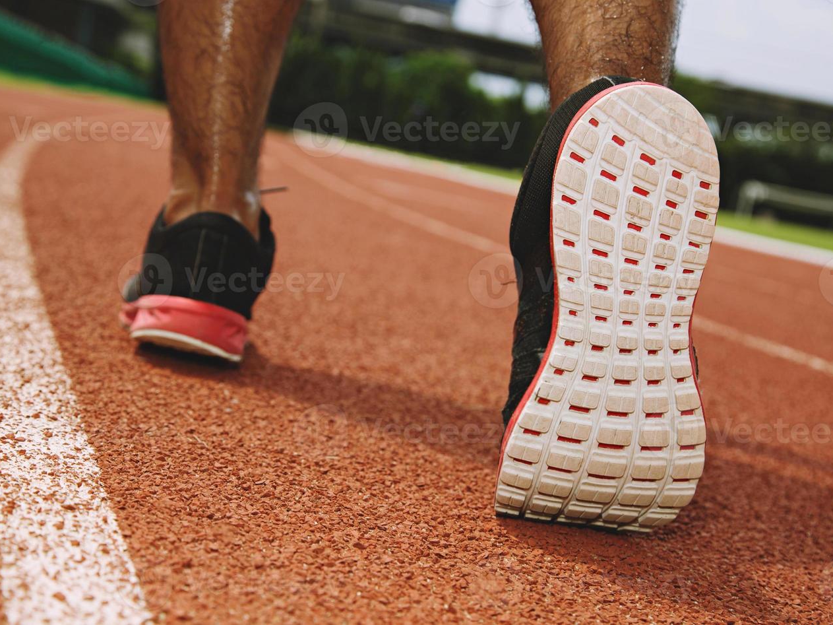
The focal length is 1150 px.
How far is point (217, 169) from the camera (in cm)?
80.8
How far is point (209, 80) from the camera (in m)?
0.81
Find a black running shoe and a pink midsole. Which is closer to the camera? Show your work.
Black running shoe: at (607, 310), depth ≈ 65.6 cm
Pink midsole: at (188, 321), depth ≈ 79.0 cm
Depths: 65.6 < 79.0
Closer to the camera: black running shoe
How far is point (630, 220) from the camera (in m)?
0.66
